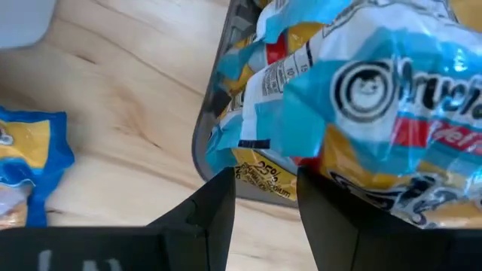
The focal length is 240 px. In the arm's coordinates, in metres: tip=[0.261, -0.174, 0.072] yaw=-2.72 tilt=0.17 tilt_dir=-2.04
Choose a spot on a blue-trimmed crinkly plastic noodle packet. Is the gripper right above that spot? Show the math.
Blue-trimmed crinkly plastic noodle packet: at (35, 153)
Spot straight below the gripper: (266, 177)
Gap right in the image ≈ -0.128 m
Gap up in the image ≈ -0.001 m
Image right, in the arm's axes = (cos(yaw), sin(yaw)) = (cos(-2.72), sin(-2.72)) = (-0.912, -0.409)
Image up, in the arm's axes = (-sin(yaw), cos(yaw)) = (0.409, -0.912)
Move = gap right * image right + gap up * image up = -0.128 * (-0.912, -0.409) + (-0.001) * (0.409, -0.912) = (0.116, 0.053) m
Goal = tip + move = (0.261, -0.174) + (0.116, 0.053) = (0.377, -0.121) m
Distance to move = sqrt(0.116^2 + 0.053^2) = 0.128 m
Lined up (within 0.02 m)? 0.128 >= 0.02, so no
